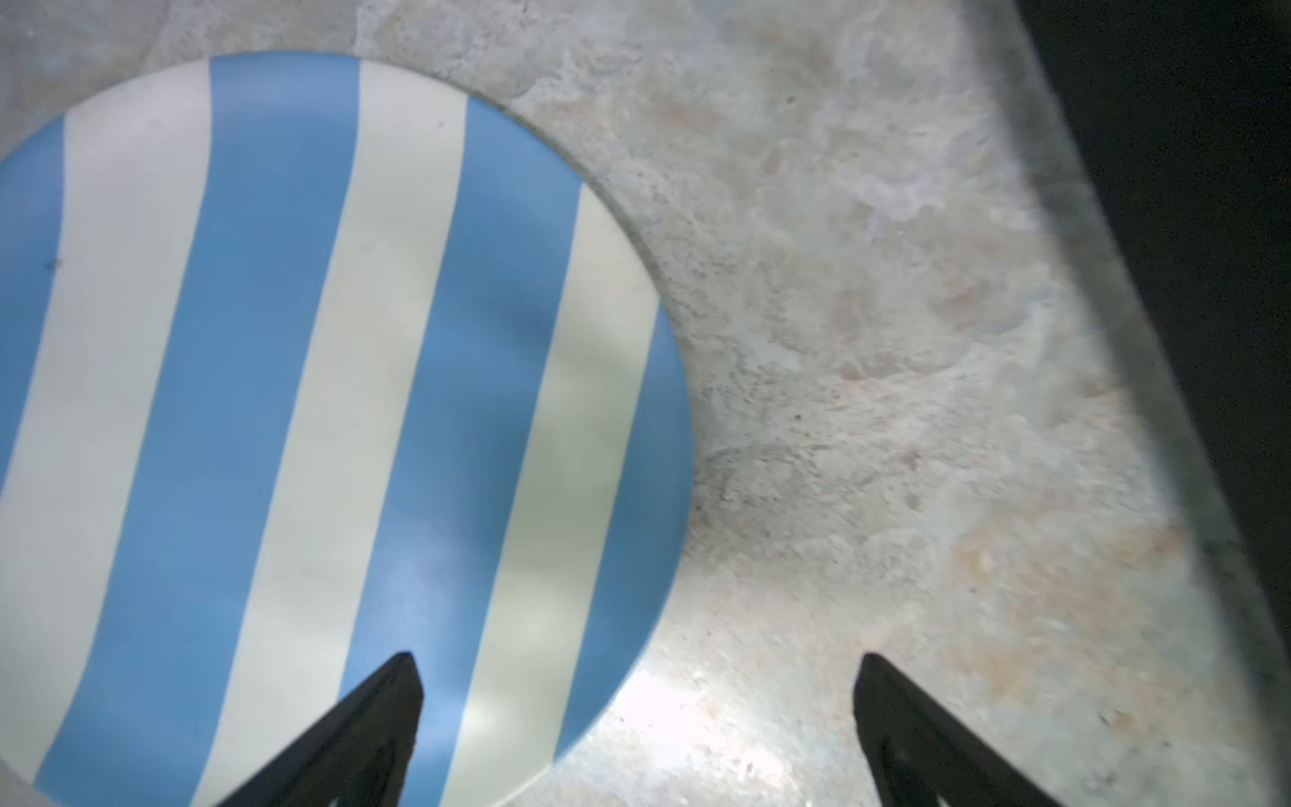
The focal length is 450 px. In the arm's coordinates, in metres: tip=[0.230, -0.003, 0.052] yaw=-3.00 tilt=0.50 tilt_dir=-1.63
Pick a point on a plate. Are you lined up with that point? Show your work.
Plate: pixel (347, 415)
Going straight down, the gripper lands at: (618, 602)
Offset right in the image: about -0.079 m
Offset up in the image: about 0.052 m
Image right, in the arm's axes = (cos(yaw), sin(yaw)) = (cos(-3.00), sin(-3.00)) = (-0.990, -0.141)
Image up, in the arm's axes = (-sin(yaw), cos(yaw)) = (0.141, -0.990)
Move = offset right * image right + offset up * image up = -0.079 * (-0.990, -0.141) + 0.052 * (0.141, -0.990) = (0.086, -0.040) m
Goal = tip + move = (0.230, -0.003) + (0.086, -0.040) = (0.316, -0.043) m
Length of the move = sqrt(0.086^2 + (-0.040)^2) = 0.095 m
Lined up (within 0.02 m)? 0.095 >= 0.02, so no
